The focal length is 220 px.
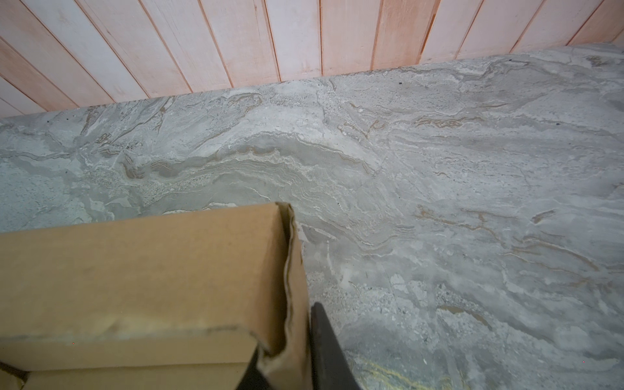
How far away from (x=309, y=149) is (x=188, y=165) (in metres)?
0.158

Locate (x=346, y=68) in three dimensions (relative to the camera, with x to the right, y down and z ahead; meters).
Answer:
(0.073, -0.167, 0.321)

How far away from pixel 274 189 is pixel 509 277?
0.753ft

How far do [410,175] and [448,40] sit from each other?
190 millimetres

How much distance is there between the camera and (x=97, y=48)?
301 millimetres

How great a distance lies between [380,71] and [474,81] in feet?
0.386

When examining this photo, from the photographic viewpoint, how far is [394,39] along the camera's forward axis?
0.288 metres

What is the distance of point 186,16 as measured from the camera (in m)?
0.269

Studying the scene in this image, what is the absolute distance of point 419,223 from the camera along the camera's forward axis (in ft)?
0.708

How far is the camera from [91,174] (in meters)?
0.303

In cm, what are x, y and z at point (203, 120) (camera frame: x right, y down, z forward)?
(-13.4, -9.5, 31.8)

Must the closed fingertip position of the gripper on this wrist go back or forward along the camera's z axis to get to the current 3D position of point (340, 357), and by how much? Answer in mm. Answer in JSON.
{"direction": "back", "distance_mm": 29}

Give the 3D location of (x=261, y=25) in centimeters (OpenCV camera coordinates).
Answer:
(-4.5, -19.5, 27.7)

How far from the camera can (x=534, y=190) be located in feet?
0.704

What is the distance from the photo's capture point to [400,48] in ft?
0.970

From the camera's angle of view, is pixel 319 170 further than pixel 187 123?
No

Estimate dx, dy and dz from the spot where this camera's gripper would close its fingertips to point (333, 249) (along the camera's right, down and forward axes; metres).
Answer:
(0.037, 0.004, 0.122)

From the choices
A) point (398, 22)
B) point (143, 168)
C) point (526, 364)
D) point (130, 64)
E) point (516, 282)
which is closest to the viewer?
point (526, 364)

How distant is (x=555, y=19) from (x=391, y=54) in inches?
7.42

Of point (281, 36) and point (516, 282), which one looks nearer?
point (516, 282)

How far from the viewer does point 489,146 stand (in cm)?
24.1

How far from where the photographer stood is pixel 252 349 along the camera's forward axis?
0.267ft

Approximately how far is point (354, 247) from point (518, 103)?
0.258 metres

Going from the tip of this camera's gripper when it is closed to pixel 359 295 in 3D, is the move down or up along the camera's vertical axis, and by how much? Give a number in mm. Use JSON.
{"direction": "down", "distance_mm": 38}

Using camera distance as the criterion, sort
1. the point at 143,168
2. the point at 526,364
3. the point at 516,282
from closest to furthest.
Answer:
the point at 526,364 → the point at 516,282 → the point at 143,168

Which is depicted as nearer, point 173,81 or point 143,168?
point 143,168

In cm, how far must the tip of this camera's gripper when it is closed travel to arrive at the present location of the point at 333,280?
11.9
